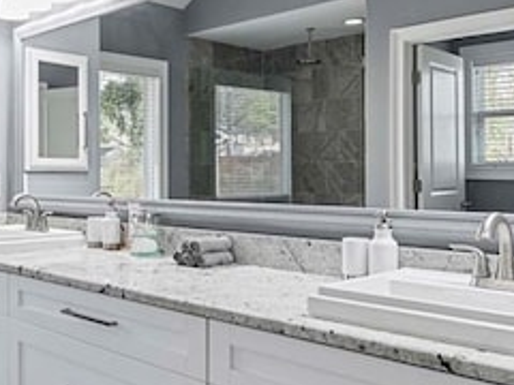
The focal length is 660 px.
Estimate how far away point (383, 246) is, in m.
1.686
